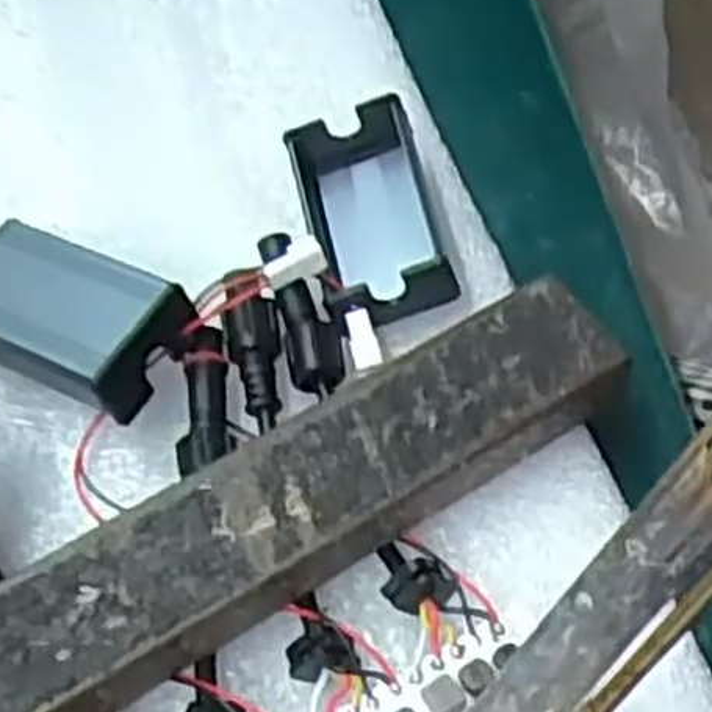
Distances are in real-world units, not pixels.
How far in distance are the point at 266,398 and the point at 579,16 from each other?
1.894 ft

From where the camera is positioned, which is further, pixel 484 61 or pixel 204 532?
pixel 484 61

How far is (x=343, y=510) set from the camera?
0.232m

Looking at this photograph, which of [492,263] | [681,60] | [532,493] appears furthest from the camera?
[681,60]

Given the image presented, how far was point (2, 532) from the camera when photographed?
0.256 metres

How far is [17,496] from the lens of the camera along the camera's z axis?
262 millimetres

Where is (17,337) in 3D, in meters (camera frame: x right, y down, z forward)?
(-0.069, -0.003, 0.259)

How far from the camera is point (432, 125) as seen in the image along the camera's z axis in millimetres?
312

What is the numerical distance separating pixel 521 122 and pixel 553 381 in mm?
110

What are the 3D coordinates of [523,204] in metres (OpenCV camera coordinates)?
(0.044, -0.039, 0.315)

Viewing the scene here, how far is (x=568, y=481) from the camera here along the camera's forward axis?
25.3 cm

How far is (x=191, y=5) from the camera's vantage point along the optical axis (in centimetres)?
33.2

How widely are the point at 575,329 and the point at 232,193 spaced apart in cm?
10.9

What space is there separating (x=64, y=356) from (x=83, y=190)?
0.277ft

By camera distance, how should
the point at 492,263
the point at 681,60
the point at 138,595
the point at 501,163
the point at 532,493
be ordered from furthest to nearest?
the point at 681,60, the point at 501,163, the point at 492,263, the point at 532,493, the point at 138,595

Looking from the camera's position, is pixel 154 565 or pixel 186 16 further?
pixel 186 16

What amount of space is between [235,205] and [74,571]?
0.127 meters

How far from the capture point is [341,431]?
243 mm

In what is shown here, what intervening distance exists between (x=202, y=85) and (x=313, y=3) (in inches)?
1.46

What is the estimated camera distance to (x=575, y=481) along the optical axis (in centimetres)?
25.3

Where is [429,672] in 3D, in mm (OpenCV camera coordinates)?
(14, 62, 229)

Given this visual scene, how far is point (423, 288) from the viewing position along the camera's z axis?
0.269 metres
